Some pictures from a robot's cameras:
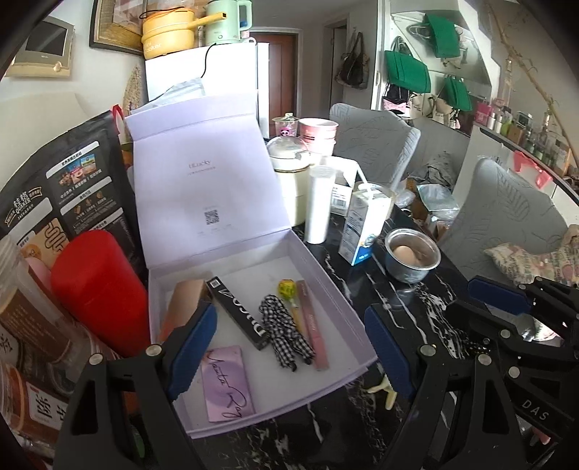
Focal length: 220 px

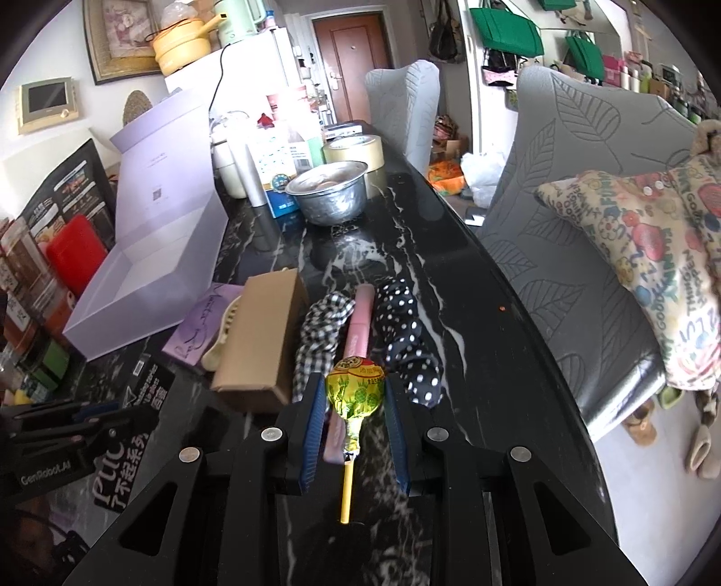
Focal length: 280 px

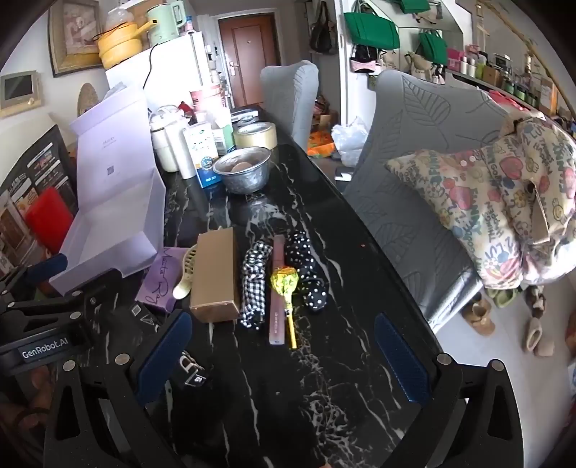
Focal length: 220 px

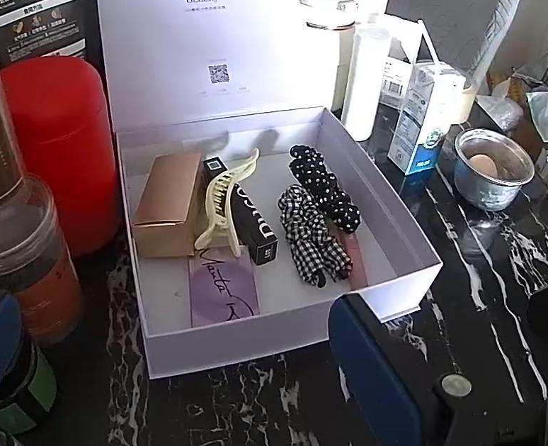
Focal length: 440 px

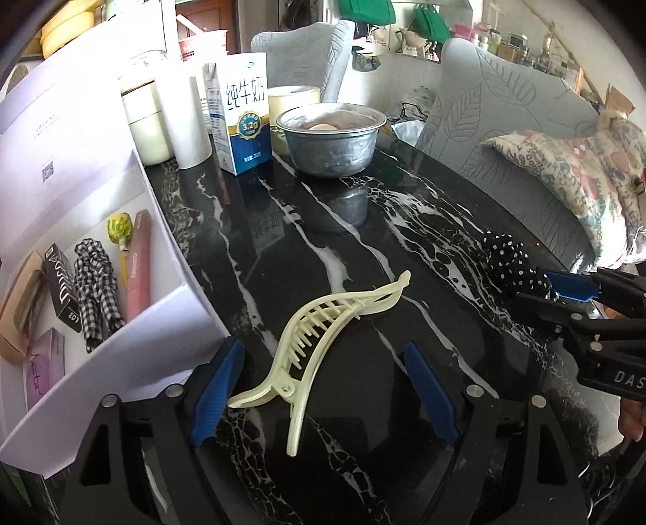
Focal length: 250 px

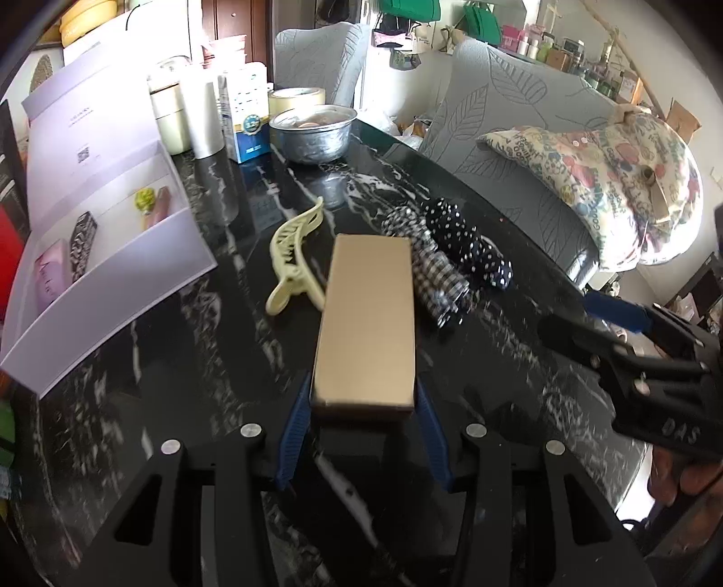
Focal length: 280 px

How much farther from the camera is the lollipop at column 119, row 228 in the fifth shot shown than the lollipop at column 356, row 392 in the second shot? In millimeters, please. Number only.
44

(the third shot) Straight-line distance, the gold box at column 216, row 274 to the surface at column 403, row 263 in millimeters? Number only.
338

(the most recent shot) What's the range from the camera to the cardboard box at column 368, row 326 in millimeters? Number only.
123

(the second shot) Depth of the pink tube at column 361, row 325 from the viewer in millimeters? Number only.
185

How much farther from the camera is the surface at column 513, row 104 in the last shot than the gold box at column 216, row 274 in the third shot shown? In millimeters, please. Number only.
116

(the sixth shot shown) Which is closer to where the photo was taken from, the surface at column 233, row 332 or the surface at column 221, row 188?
surface at column 233, row 332

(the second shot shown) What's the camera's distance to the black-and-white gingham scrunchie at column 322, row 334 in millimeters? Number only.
167

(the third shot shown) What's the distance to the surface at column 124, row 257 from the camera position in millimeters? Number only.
250

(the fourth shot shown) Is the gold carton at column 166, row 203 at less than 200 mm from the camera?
Nope.

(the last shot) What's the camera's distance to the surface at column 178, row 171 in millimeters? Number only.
284

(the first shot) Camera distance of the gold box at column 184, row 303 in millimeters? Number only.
244

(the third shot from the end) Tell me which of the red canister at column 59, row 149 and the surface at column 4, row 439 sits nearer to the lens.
surface at column 4, row 439

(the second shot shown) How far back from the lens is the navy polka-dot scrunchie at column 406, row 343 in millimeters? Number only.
162

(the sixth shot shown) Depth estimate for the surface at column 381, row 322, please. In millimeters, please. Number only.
124

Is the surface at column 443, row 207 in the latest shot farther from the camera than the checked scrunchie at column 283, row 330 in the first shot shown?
Nope.

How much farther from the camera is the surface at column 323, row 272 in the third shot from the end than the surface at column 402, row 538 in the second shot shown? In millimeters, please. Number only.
263

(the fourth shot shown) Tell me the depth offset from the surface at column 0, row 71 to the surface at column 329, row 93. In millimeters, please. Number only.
240

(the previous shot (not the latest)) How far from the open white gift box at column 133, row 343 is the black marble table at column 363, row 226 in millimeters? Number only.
160

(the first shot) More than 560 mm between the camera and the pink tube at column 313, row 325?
Nope.

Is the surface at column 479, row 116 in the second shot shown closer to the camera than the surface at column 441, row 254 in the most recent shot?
Nope.

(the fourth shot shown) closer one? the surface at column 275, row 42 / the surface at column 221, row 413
surface at column 221, row 413

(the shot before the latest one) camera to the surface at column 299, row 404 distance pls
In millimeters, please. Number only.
97

